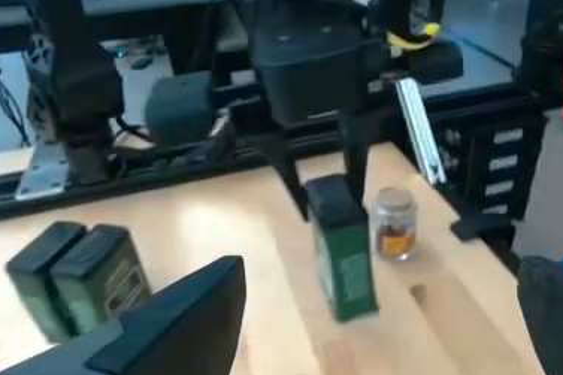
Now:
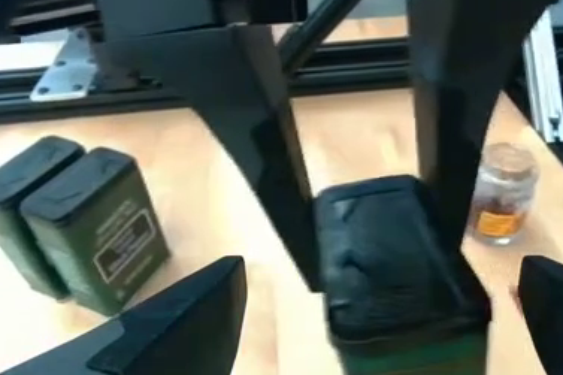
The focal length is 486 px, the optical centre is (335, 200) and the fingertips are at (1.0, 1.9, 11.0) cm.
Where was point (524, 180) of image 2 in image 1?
[407, 210]
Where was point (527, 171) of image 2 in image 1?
[408, 203]
